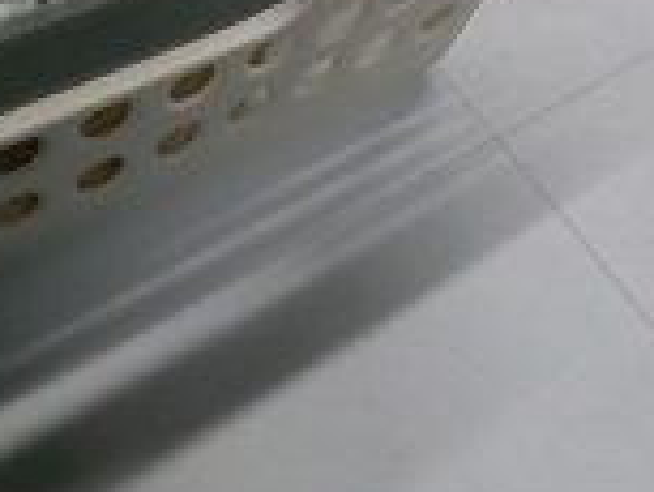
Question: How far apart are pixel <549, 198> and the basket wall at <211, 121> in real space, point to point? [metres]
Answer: 0.080

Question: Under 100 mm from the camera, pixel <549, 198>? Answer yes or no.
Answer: no

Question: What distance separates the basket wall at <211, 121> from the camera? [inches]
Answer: 6.1

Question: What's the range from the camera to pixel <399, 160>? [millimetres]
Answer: 193

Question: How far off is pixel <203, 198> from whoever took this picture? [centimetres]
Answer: 17.6

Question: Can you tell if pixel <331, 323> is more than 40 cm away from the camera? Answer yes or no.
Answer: no

